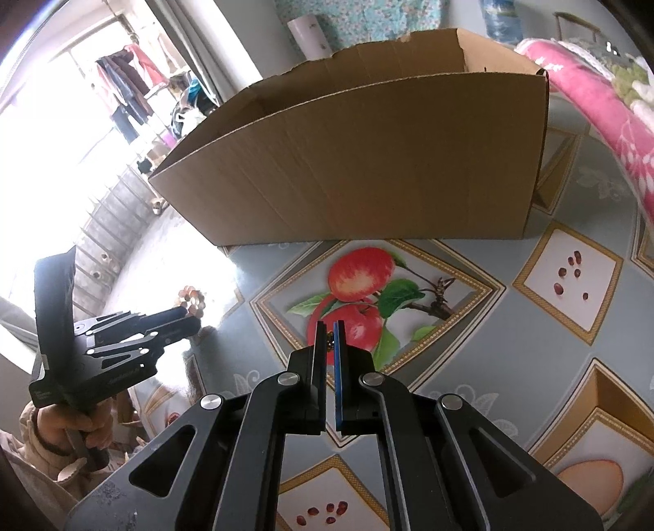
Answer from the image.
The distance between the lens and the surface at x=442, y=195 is 0.128 m.
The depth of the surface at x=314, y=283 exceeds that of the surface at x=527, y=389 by 0.094 m.
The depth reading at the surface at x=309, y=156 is 0.127 m.
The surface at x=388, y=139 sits 0.106 m from the camera.
